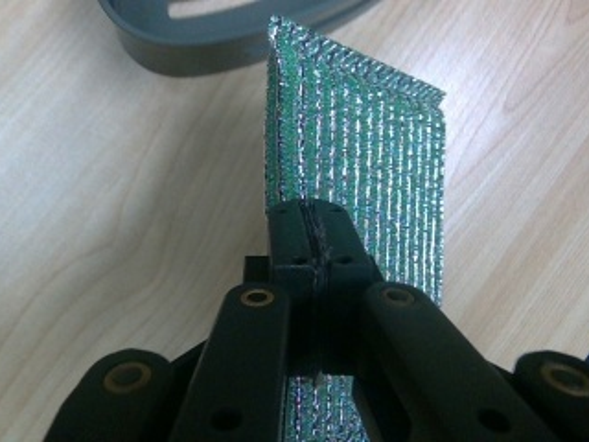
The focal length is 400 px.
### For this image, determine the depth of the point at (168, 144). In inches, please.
About 7.0 in.

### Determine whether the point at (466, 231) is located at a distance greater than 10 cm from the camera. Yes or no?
Yes.

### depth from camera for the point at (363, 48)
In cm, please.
About 19.5 cm.

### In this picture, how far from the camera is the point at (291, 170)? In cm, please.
About 11.7 cm.

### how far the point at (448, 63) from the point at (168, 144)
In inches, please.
About 5.6 in.

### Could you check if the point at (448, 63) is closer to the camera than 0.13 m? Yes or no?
No.

